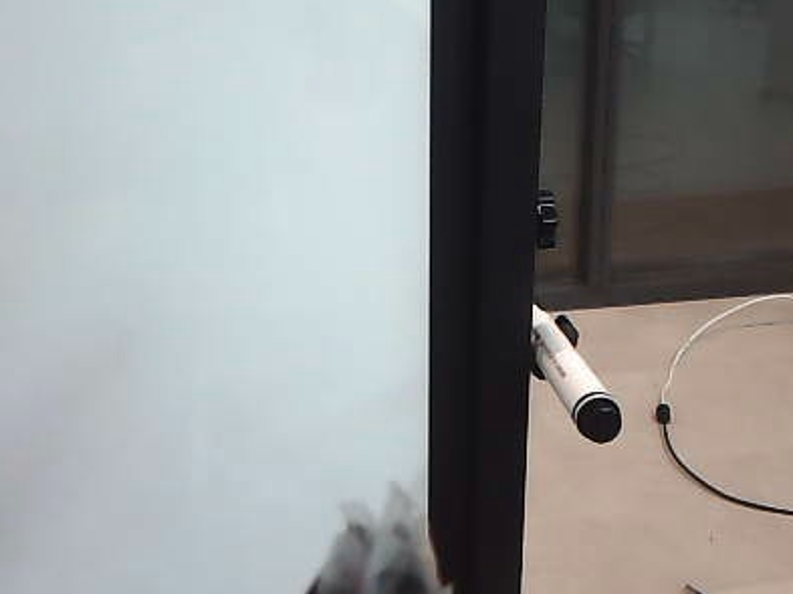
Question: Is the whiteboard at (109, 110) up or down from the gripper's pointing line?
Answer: down

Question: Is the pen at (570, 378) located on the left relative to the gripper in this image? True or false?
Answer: False.

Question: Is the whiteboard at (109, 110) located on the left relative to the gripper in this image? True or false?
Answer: True.

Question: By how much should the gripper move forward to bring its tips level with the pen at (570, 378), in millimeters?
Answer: 170

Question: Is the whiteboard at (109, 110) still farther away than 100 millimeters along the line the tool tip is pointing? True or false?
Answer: True.

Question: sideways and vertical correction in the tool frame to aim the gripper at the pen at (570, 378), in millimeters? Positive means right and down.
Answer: [42, 137]

